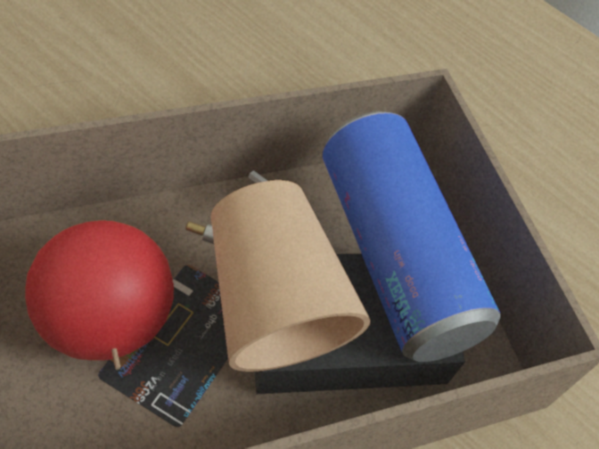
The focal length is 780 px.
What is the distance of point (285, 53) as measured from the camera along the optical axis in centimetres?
57.8

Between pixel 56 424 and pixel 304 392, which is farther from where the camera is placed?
pixel 304 392

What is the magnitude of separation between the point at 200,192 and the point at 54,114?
0.115m

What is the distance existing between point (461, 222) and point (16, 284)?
27.2 cm

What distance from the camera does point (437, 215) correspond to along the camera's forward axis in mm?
402

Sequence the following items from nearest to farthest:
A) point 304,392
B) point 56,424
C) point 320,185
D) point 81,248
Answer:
point 81,248
point 56,424
point 304,392
point 320,185

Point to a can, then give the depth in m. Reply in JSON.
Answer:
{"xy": [408, 238], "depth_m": 0.393}

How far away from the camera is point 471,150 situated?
1.531ft

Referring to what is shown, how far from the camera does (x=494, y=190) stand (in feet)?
1.478

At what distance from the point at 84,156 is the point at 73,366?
0.117 meters

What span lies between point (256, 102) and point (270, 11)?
0.180 metres

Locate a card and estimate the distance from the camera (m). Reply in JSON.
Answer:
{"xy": [176, 352], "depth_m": 0.432}

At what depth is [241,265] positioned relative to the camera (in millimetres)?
361

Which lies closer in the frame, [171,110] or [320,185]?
[171,110]

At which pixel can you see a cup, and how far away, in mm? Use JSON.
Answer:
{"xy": [280, 280], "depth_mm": 350}

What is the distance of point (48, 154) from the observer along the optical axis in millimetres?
427

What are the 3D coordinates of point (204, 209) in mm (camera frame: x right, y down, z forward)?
(-60, -9, 488)

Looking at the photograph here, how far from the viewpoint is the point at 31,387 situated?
411 millimetres

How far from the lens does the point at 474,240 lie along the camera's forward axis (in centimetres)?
48.3

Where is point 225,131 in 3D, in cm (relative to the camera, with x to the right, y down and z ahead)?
(-4.4, -5.5, 45.9)
